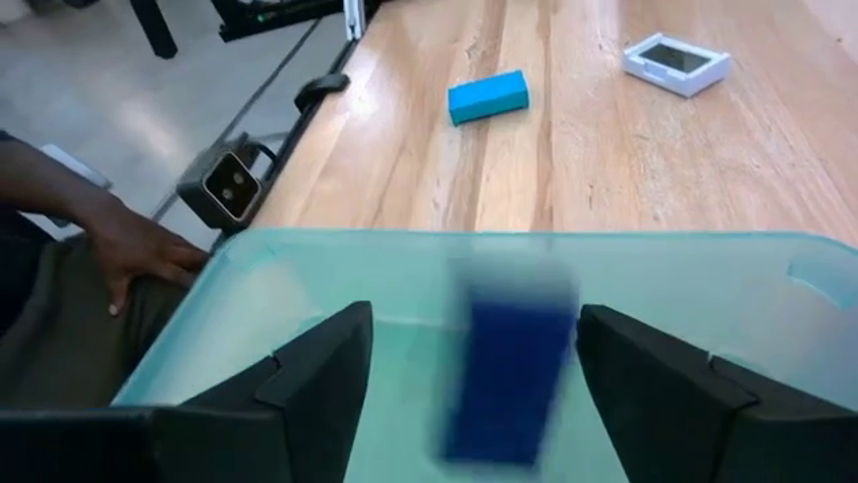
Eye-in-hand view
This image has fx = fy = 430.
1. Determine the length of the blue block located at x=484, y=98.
Maybe 6.0 cm.
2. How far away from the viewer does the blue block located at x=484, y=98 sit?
It's 33.6 cm away.
